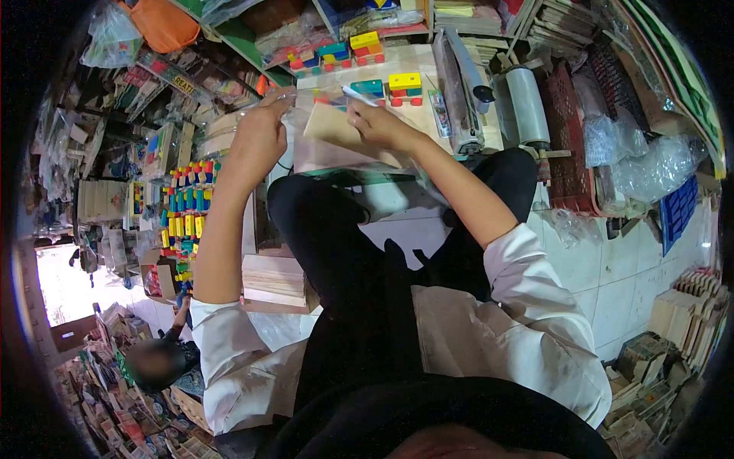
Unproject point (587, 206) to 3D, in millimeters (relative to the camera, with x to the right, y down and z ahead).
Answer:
(702, -86, 548)

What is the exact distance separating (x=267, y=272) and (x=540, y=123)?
114.6 centimetres

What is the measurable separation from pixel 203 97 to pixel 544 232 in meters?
1.41

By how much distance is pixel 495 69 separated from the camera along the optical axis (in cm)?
64.8

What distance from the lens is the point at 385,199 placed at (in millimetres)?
924

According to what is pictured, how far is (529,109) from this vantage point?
585 mm

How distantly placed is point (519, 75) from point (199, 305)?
105.1cm

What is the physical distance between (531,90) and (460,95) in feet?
1.20

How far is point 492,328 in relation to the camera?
194 mm

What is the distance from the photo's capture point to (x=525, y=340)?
0.16m

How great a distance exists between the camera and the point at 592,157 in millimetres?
468

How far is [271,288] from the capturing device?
0.84 meters

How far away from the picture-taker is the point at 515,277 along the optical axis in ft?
0.79

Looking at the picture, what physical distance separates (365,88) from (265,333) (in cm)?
100.1

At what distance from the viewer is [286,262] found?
0.86 meters

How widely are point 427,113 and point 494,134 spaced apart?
193 millimetres

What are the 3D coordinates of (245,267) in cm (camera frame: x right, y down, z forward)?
(-56.7, 15.1, 89.2)

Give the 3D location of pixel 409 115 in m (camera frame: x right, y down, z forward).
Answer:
(0.088, -0.321, 0.589)
